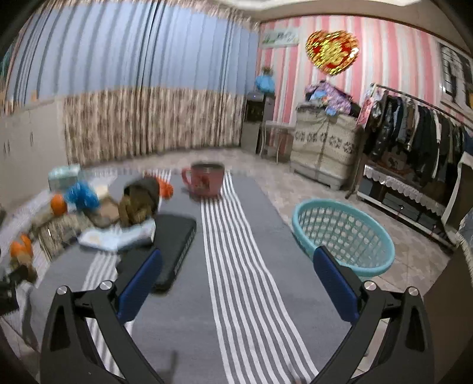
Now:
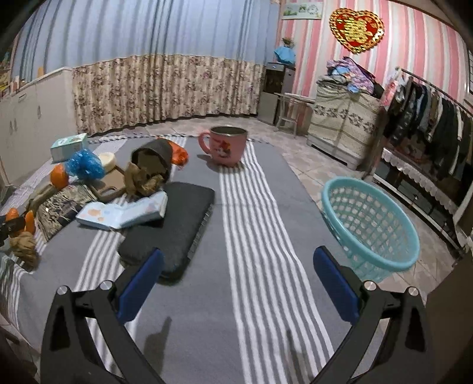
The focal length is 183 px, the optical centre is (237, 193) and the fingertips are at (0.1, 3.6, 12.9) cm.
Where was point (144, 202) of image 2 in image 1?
[137, 229]
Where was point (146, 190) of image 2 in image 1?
[138, 219]
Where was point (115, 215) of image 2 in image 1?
[112, 242]
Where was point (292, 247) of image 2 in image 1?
[263, 262]
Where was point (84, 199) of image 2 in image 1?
[83, 225]
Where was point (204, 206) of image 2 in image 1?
[187, 231]
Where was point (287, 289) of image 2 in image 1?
[259, 297]
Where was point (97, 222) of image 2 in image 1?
[96, 247]
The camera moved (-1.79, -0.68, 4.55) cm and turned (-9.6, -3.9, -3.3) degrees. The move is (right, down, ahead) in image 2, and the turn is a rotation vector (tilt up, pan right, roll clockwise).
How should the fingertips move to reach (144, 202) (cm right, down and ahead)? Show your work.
In image 1: (137, 229)
Lens distortion: too large to triangulate
Depth by eye ≈ 20.8 cm
Right of the camera ≈ -11.6 cm
Down from the camera ≈ 1.0 cm
Offset = (right, down, depth) - fingertips = (-11.6, 1.0, 20.8) - (0.1, 3.6, 12.9) = (-11.7, -2.6, 7.9) cm
If I closed now, would that point be between the fingertips? no
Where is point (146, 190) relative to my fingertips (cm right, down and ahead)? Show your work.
In image 1: (138, 219)
Lens distortion: too large to triangulate
Depth by eye ≈ 23.5 cm
Right of the camera ≈ -12.8 cm
Down from the camera ≈ -0.5 cm
Offset = (right, down, depth) - fingertips = (-12.8, -0.5, 23.5) - (0.1, 3.6, 12.9) = (-12.9, -4.1, 10.6) cm
If I closed now, would that point be between the fingertips? no
